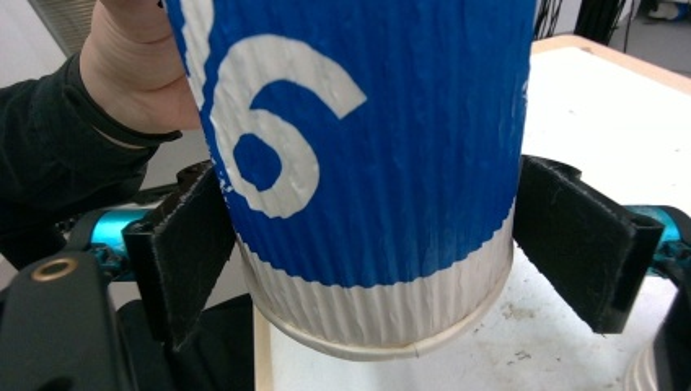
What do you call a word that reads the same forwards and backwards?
A palindrome
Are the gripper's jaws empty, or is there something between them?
Something is between them
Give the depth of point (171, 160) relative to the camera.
196.6 cm
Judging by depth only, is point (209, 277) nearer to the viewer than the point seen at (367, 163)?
No
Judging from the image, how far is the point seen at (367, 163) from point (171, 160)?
214.6 cm
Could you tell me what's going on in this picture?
A blue and white ridged cylindrical container is between two black gripper pads, with a person's hand behind it and a white tabletop nearby.
